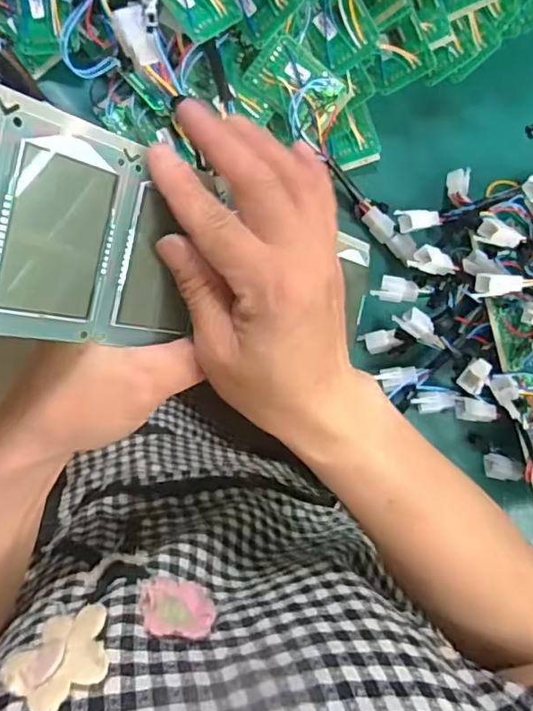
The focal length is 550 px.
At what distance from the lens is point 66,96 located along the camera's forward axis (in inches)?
17.44

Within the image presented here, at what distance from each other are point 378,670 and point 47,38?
48.4 centimetres

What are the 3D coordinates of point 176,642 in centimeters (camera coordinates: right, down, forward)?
(-3.8, 11.9, 24.1)

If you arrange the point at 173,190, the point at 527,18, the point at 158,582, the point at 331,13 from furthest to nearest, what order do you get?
the point at 527,18
the point at 331,13
the point at 158,582
the point at 173,190

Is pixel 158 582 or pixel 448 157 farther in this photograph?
pixel 448 157

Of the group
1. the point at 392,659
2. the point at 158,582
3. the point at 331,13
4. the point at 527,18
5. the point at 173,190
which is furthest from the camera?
the point at 527,18

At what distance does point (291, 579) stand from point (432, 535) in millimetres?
81

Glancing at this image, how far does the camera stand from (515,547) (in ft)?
0.957

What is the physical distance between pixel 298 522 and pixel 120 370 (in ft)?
0.790

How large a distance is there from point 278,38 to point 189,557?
369 millimetres

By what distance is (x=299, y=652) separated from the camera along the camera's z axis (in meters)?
0.236

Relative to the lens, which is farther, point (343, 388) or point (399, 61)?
point (399, 61)

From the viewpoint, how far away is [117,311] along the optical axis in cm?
21.9

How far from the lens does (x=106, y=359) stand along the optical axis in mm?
220

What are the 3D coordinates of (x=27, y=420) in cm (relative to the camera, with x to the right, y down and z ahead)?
(-9.4, 2.5, 21.8)

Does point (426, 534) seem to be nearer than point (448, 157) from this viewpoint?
Yes

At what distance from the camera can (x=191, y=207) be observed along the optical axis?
0.675 feet

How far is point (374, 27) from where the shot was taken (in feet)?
1.366

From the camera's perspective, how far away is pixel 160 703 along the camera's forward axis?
0.684ft

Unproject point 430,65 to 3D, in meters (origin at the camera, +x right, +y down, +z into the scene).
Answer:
(0.137, -0.242, 0.446)

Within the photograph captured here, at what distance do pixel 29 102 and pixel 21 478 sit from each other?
0.148 m

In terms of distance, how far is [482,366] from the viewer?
436mm

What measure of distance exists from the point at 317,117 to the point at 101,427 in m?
0.332
